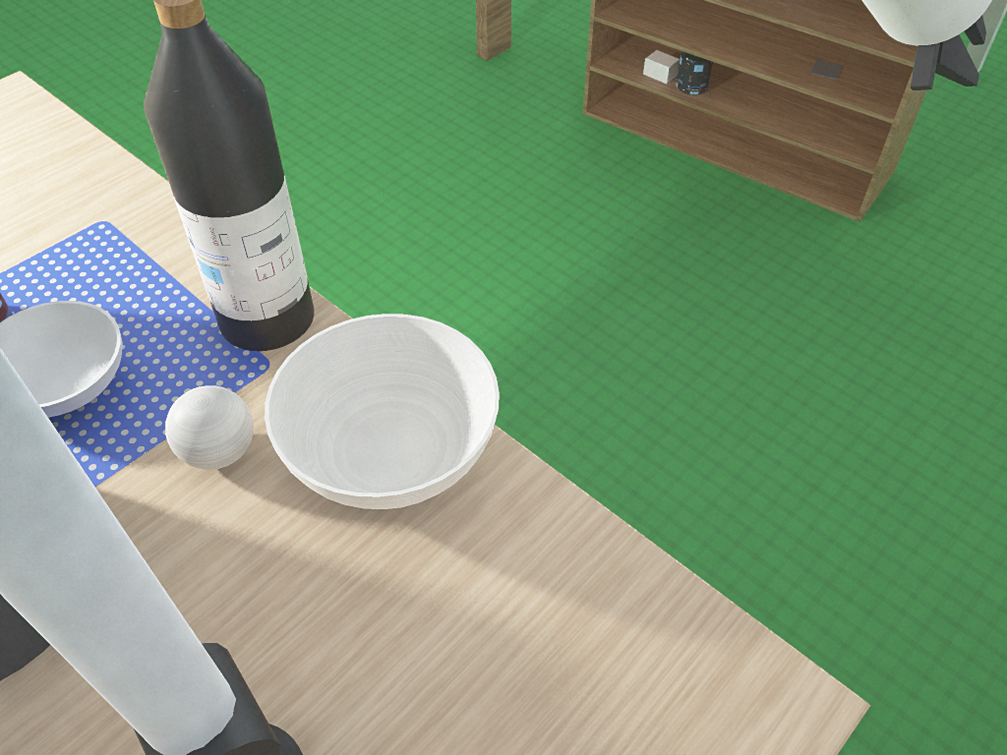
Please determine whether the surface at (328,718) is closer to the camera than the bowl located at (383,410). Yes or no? Yes
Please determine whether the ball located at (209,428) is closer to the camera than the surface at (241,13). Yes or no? Yes
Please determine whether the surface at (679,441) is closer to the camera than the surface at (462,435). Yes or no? No
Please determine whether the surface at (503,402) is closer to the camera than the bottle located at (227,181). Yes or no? No
